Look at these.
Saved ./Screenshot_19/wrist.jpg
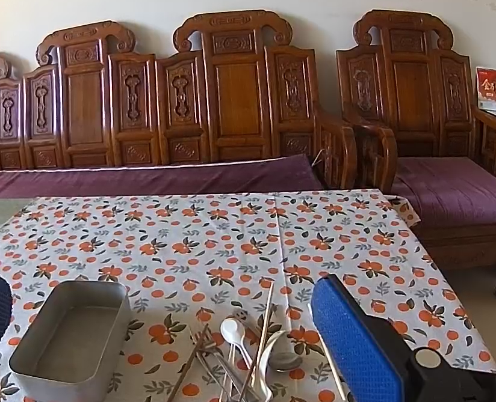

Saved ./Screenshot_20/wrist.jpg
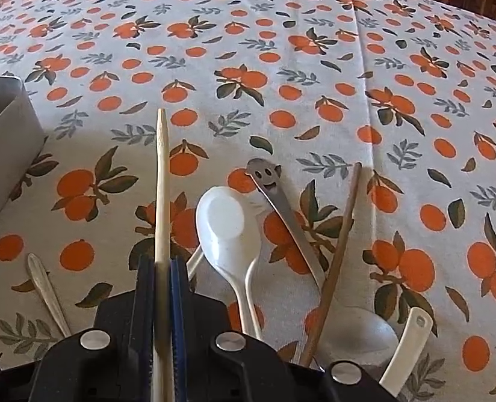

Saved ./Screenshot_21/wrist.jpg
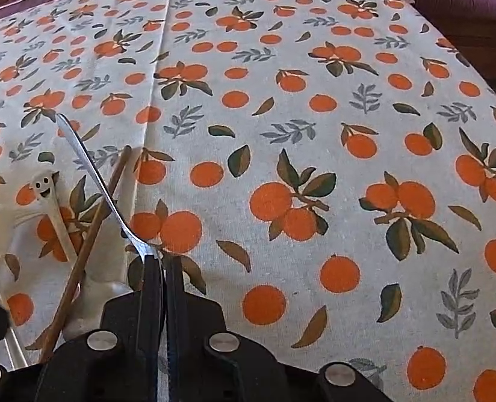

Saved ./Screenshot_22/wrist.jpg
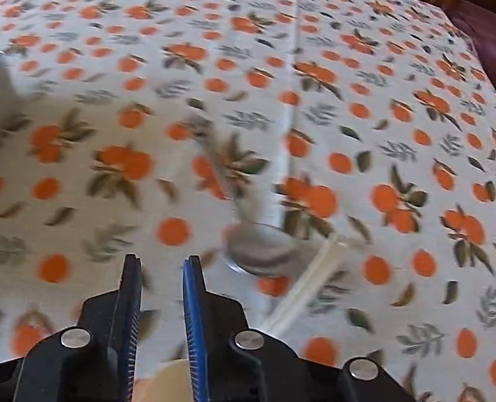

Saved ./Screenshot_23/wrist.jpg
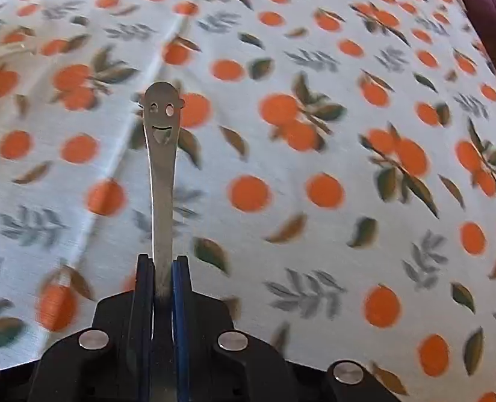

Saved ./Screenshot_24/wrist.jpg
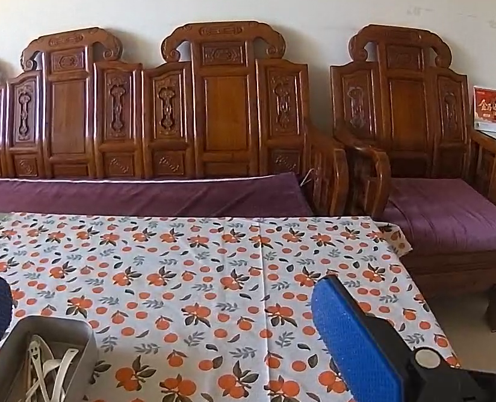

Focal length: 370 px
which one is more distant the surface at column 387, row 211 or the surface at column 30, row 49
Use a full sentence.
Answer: In this photo, of the surface at column 387, row 211 and the surface at column 30, row 49, the more distant one is the surface at column 30, row 49.
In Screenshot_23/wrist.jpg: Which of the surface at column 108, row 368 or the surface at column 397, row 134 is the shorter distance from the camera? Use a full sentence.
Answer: Of the surface at column 108, row 368 and the surface at column 397, row 134, nearest the camera position is the surface at column 108, row 368.
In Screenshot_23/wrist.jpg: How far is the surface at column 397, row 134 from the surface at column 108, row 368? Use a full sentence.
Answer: The surface at column 397, row 134 and the surface at column 108, row 368 sit about 21.4 centimeters from each other.
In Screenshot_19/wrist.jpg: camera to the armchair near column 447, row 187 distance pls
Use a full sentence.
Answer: The distance from the camera to the armchair near column 447, row 187 comes out to 117.5 centimeters.
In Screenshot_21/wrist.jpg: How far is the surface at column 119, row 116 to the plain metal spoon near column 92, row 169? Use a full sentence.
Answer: The surface at column 119, row 116 and the plain metal spoon near column 92, row 169 sit about 6.0 centimeters from each other.
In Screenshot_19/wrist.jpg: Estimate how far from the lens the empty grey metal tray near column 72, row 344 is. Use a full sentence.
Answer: The estimated depth of the empty grey metal tray near column 72, row 344 from the camera is 47.2 centimeters.
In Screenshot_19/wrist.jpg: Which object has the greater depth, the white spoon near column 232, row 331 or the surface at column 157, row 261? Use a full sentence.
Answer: Comparing the surface at column 157, row 261 and the white spoon near column 232, row 331, the more distant object is the surface at column 157, row 261.
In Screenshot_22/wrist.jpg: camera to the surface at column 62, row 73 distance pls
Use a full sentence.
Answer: Seen from the camera, the surface at column 62, row 73 lies at a depth of 32.4 centimeters.
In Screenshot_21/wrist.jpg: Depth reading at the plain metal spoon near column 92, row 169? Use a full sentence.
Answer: In camera coordinates, the plain metal spoon near column 92, row 169 has a depth of 24.2 centimeters.
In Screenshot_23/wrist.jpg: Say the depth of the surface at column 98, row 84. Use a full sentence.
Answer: Judging by eye, the surface at column 98, row 84 is 21.5 centimeters from the camera.
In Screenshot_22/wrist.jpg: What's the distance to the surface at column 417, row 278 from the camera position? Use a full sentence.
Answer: Looking through the camera, the surface at column 417, row 278 is about 23.7 centimeters away.
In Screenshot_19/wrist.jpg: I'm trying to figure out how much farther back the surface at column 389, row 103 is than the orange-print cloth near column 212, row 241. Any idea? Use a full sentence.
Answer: Relative to the camera, the surface at column 389, row 103 is deeper than the orange-print cloth near column 212, row 241 by 76.8 centimeters.
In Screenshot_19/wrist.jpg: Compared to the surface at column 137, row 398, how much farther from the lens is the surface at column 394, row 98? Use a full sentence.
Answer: Relative to the camera, the surface at column 394, row 98 is deeper than the surface at column 137, row 398 by 112.6 centimeters.
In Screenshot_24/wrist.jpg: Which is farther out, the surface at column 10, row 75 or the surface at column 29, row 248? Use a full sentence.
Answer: Looking at the surface at column 10, row 75 and the surface at column 29, row 248, the one further back is the surface at column 10, row 75.
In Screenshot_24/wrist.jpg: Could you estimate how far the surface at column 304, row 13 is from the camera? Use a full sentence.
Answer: The depth of the surface at column 304, row 13 is 143.8 centimeters.
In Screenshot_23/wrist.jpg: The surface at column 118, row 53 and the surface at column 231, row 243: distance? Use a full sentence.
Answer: Measured in 3D, the distance from the surface at column 118, row 53 to the surface at column 231, row 243 is 15.7 centimeters.
